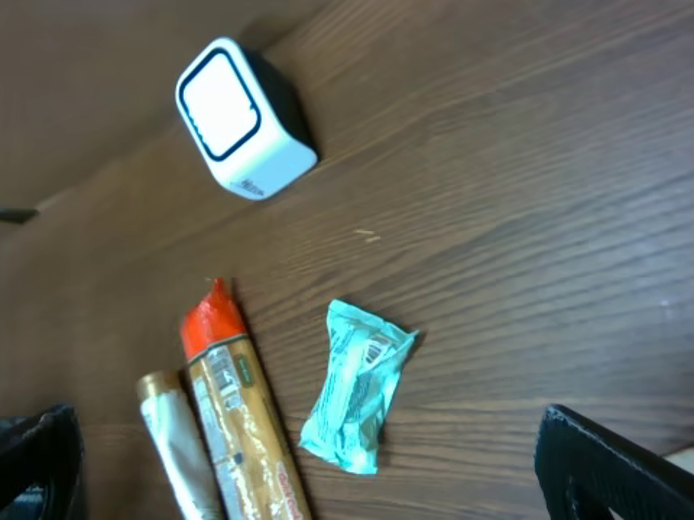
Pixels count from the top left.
The straight-line distance between the gripper tips and the teal packet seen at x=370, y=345 is 26.7 centimetres.
